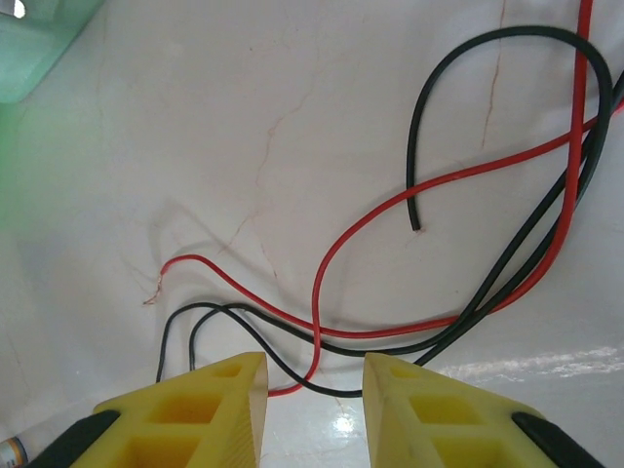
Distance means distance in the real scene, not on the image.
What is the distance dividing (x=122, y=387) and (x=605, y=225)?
365mm

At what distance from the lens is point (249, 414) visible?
0.236 feet

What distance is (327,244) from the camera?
0.623 ft

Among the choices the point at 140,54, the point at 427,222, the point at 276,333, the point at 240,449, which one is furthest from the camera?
the point at 140,54

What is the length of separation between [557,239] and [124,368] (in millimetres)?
335

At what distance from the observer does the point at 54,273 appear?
0.376m

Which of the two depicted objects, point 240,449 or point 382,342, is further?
point 382,342

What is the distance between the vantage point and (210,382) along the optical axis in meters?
0.074

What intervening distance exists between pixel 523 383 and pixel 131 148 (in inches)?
10.60

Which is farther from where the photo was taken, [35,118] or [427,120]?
[35,118]

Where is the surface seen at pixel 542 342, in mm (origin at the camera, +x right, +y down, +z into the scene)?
(87, 41, 143)

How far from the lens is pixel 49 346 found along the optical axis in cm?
41.6

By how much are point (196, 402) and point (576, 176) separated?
133 mm

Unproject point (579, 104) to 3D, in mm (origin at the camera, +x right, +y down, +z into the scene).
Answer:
(88, -42, 123)

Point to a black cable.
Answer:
[501, 258]

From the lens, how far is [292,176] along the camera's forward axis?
194 mm

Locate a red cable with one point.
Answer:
(390, 204)

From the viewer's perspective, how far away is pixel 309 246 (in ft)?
0.642

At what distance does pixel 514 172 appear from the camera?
139 millimetres
